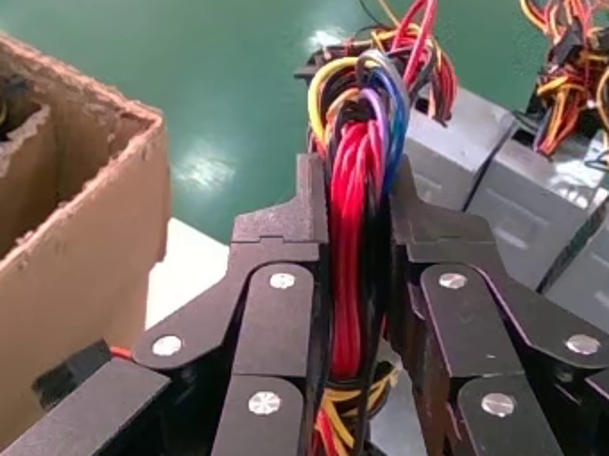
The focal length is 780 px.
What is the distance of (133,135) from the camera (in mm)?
545

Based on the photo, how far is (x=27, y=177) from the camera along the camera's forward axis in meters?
0.56

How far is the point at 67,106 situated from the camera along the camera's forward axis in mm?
559

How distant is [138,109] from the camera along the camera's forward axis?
0.54 meters

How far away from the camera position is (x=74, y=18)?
2.19m
